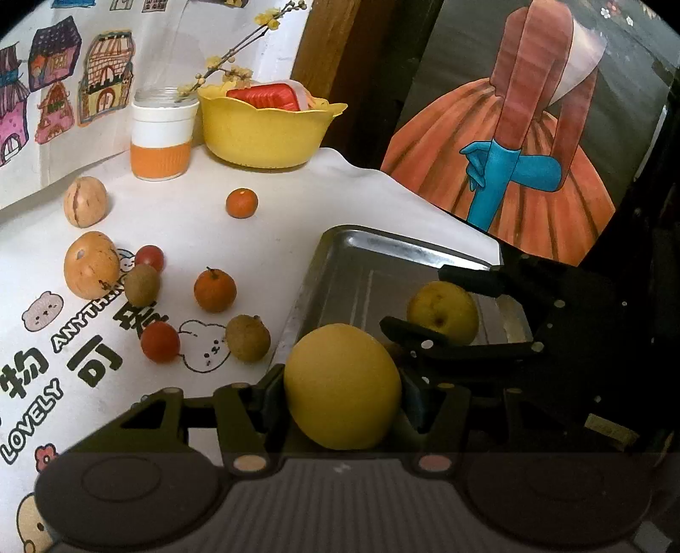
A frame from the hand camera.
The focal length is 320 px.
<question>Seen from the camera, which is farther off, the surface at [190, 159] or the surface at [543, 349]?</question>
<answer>The surface at [190, 159]</answer>
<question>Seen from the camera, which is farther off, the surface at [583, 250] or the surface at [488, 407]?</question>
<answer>The surface at [583, 250]</answer>
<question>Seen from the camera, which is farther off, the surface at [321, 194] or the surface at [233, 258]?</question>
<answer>The surface at [321, 194]</answer>
